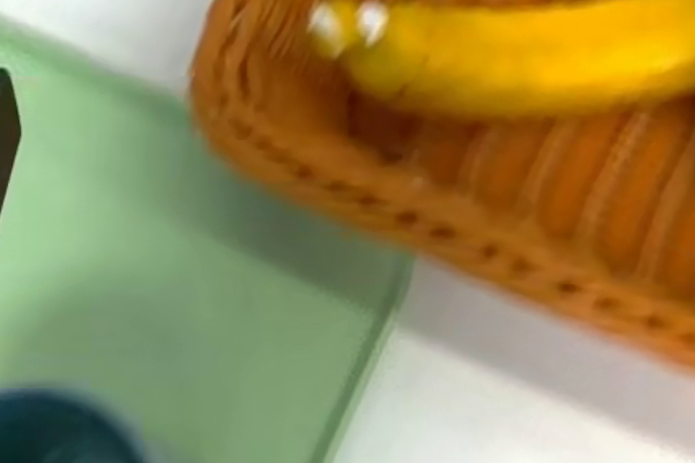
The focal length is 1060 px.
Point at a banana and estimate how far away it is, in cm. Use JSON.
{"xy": [663, 41], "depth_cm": 36.3}
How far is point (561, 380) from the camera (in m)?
0.37
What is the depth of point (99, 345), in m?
0.38
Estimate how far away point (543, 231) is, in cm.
38.2
